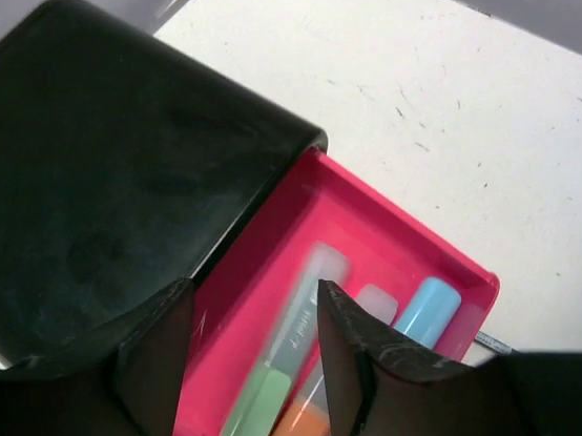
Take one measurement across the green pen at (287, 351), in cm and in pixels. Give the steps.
Real span ~ 2.1 cm
Edges: (268, 342), (303, 360)
Span in the image = sqrt((303 - 268)**2 + (360 - 342)**2) = 39 px
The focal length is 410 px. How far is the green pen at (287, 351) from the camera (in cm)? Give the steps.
Depth = focal length * real span / span in the image = 410 * 2.1 / 39 = 22.1 cm
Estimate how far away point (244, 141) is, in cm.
20.7
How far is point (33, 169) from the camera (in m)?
0.21
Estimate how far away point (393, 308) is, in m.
0.23
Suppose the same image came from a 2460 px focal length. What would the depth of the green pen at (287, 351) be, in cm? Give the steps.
Depth = focal length * real span / span in the image = 2460 * 2.1 / 39 = 132.5 cm
